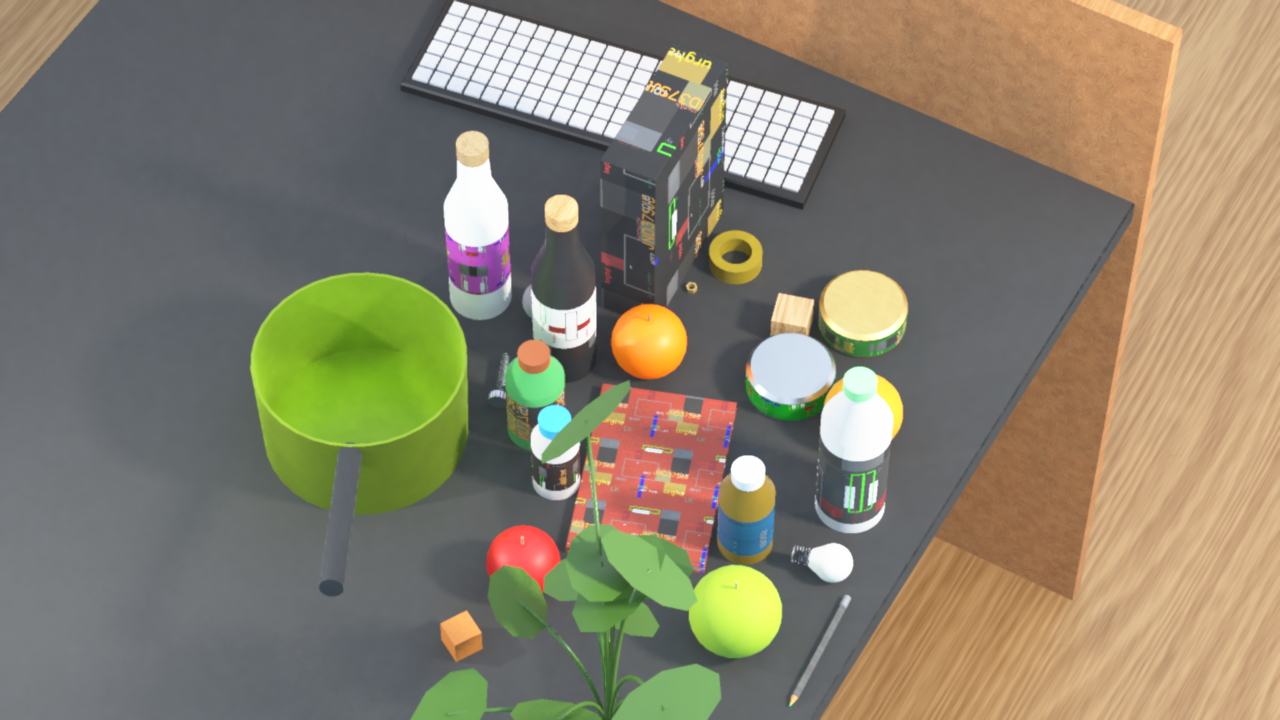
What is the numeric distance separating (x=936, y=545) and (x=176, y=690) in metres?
1.232

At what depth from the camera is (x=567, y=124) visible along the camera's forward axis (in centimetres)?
361.8

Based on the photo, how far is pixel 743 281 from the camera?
351.4 cm

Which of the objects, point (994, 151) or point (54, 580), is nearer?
point (54, 580)

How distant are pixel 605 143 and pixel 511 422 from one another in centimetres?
36.6

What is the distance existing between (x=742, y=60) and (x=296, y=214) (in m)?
0.490

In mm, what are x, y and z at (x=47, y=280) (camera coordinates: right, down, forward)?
(-580, -78, 3518)

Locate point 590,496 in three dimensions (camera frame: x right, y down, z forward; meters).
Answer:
(-0.046, 0.127, 3.356)

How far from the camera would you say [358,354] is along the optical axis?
3460 mm

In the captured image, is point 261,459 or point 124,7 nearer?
point 261,459

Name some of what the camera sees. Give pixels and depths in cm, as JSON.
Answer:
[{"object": "pencil", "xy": [820, 648], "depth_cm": 326.1}, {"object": "keyboard", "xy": [603, 92], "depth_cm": 364.4}]

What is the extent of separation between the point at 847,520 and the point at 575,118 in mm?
553

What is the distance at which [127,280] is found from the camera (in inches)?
138.50

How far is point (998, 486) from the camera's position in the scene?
406.6 cm

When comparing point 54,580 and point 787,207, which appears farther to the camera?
point 787,207

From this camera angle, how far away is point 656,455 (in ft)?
11.100

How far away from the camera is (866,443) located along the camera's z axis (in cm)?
323.1

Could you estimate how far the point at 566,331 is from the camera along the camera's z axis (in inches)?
133.02
